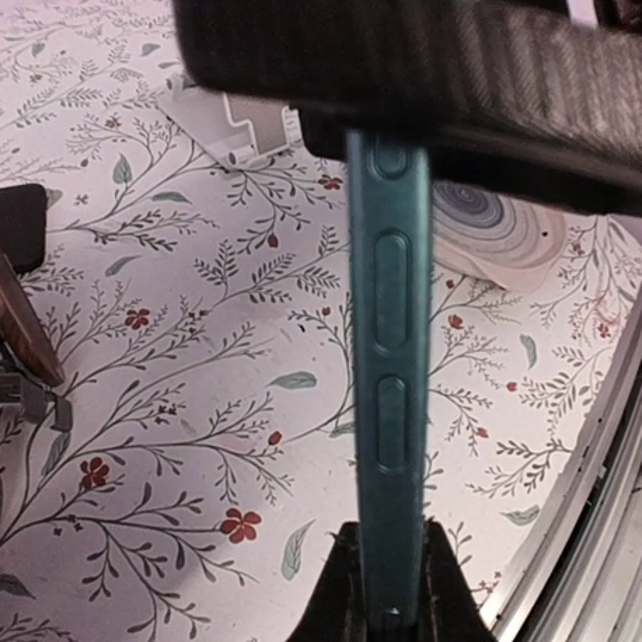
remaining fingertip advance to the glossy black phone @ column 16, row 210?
17.1 centimetres

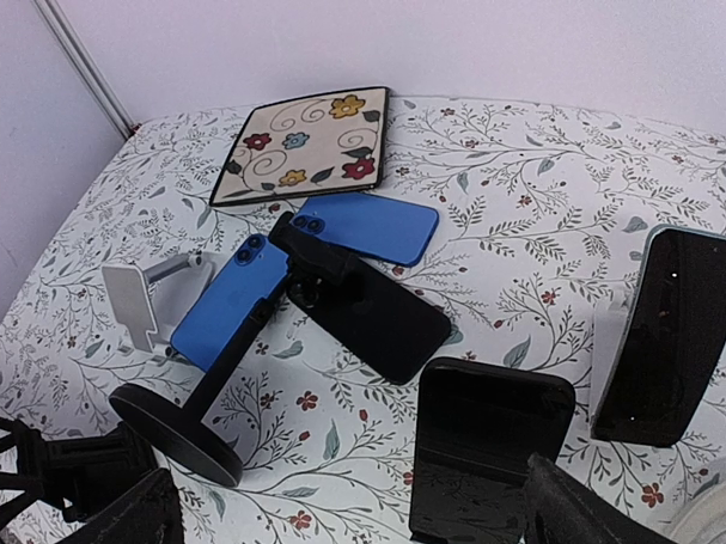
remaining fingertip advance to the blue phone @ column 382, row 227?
31.5 centimetres

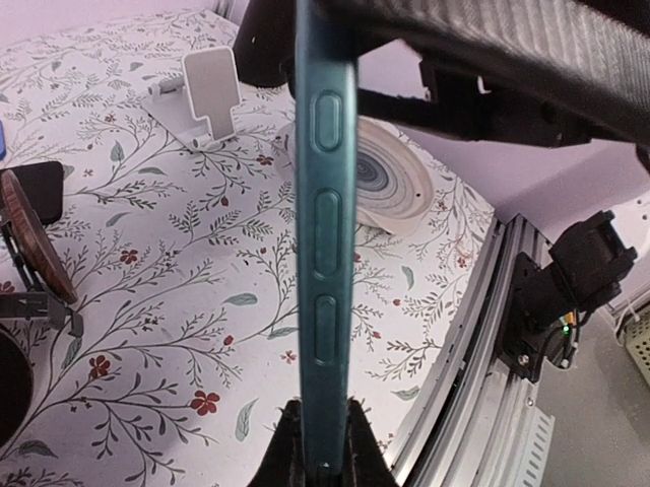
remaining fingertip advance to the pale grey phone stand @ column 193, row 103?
25.4 centimetres

